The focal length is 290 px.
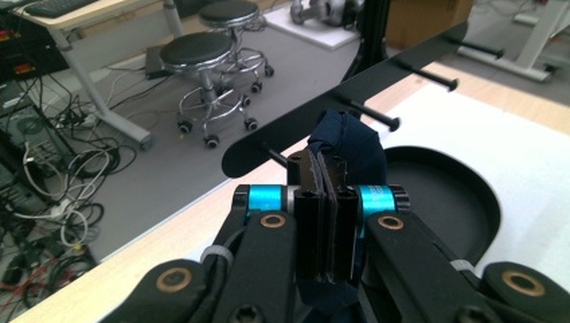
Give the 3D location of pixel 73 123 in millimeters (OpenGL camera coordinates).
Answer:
(-1168, 212, -1595)

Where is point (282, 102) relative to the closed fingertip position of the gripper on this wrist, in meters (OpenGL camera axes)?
(-0.023, 0.342, -1.554)

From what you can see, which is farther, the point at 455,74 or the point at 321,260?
the point at 455,74

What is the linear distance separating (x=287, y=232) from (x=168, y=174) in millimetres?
1374

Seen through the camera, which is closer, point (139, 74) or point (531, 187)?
point (531, 187)

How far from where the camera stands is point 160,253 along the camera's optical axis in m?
0.340

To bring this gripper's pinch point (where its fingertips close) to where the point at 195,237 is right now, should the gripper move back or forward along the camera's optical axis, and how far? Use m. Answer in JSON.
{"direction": "forward", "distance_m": 0.237}

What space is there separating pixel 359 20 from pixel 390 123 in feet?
7.646

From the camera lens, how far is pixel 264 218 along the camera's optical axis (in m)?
0.072

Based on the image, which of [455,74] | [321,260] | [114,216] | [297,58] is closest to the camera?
[321,260]

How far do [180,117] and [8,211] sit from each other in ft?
2.590

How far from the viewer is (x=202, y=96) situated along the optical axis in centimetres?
165.4

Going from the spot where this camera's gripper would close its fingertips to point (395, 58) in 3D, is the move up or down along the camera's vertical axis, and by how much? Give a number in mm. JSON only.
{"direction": "up", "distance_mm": 83}

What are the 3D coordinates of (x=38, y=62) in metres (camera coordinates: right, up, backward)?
(-1.784, 0.715, -2.091)

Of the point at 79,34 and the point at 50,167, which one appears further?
the point at 79,34

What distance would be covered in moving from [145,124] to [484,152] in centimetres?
161.6

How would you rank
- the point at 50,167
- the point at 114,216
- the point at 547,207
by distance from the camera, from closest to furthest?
1. the point at 547,207
2. the point at 114,216
3. the point at 50,167

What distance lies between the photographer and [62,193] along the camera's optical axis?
1.246 meters

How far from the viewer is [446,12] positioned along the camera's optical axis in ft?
5.555

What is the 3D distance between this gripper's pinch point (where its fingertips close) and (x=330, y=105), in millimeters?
86

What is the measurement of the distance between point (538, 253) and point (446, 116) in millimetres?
231

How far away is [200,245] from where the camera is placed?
0.341 m

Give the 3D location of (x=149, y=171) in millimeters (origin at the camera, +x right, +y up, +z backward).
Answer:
(-630, -46, -1354)

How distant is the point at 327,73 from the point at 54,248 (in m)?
1.640

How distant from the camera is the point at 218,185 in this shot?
1274 millimetres

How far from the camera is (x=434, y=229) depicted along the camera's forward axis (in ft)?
1.052

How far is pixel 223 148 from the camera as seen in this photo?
142.8cm
